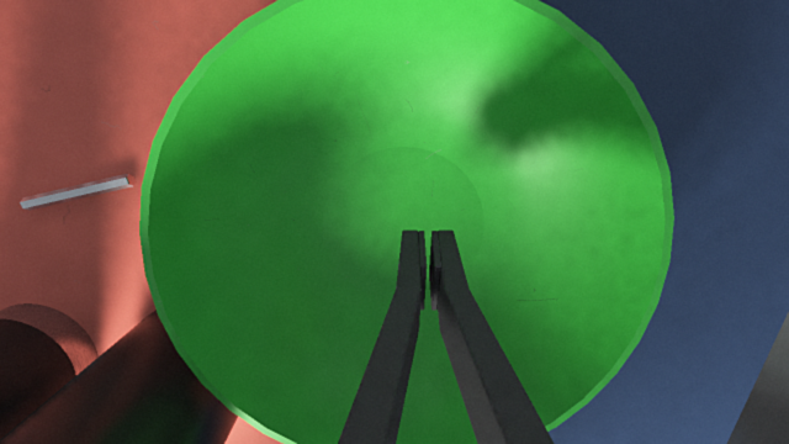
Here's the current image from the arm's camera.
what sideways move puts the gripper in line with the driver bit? left: 15.8 cm
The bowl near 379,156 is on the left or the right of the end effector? left
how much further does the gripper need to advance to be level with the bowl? 4.3 cm
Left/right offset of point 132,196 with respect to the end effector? left: 13.7 cm
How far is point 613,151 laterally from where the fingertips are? right: 6.6 cm
